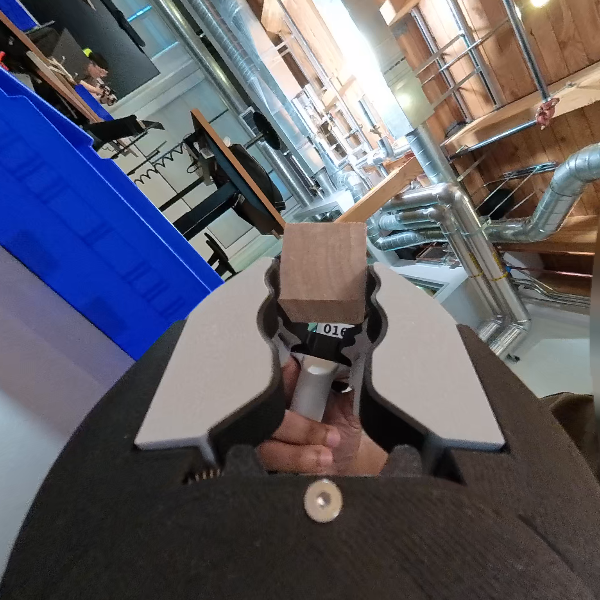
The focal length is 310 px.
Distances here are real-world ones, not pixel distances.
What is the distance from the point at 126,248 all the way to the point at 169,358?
0.858 ft

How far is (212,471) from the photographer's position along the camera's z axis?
6.9 cm

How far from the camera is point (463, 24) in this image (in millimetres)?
2317

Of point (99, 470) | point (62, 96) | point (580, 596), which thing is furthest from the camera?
point (62, 96)

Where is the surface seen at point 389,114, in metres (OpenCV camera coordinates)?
(0.781, -1.593, 2.572)

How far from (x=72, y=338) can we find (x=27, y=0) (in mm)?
7118

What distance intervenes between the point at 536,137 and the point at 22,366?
3548 mm

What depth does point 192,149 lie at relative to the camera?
176.7cm

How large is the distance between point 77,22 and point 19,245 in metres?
6.652

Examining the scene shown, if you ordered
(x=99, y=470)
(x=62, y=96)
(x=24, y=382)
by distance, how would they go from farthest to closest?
(x=62, y=96)
(x=24, y=382)
(x=99, y=470)

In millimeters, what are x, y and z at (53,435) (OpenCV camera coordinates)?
(-139, 77, 198)

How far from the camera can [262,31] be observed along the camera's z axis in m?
4.143

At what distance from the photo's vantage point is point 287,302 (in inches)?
5.27

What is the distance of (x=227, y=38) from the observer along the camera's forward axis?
461.6 centimetres

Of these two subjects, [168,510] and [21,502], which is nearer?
[168,510]

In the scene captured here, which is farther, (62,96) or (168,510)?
(62,96)

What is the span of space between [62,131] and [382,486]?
20.31 inches

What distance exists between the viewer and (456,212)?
253.7 cm

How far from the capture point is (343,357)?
250mm

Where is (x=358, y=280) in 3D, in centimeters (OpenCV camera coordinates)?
(2.5, -0.8, 12.8)

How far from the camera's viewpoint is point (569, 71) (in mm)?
2008

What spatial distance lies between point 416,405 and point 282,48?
5907 mm
